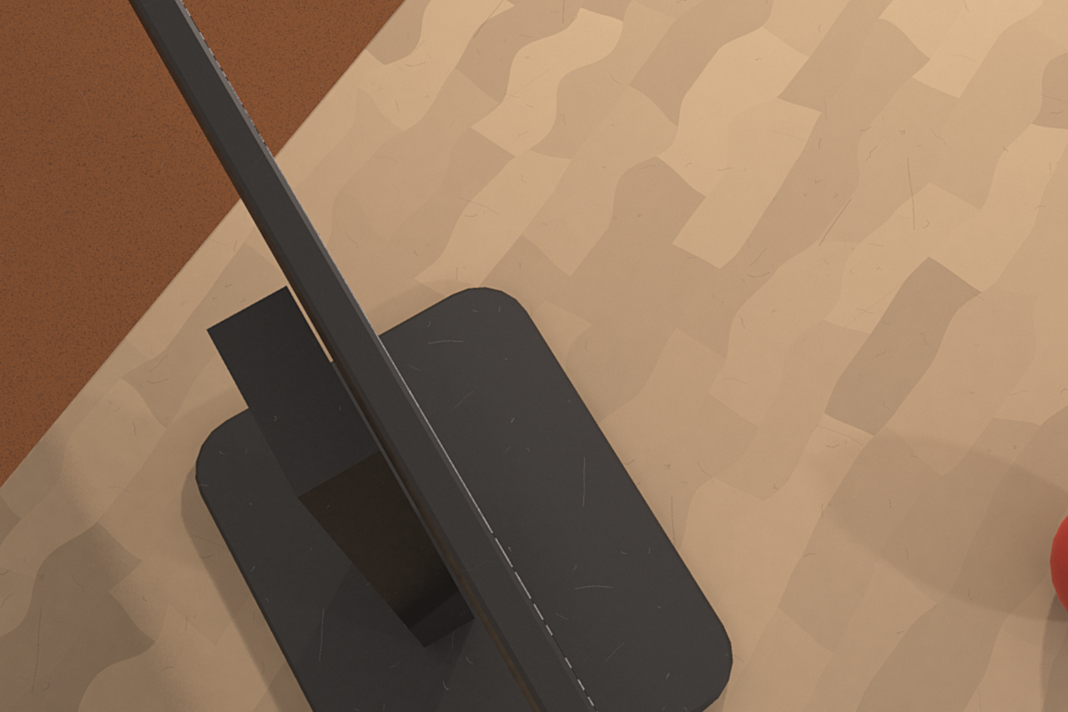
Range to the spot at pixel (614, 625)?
That's 65.2 cm.

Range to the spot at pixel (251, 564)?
That's 67.0 cm.

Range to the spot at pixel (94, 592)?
That's 68.0 cm.

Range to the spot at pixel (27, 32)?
That's 177.7 cm.

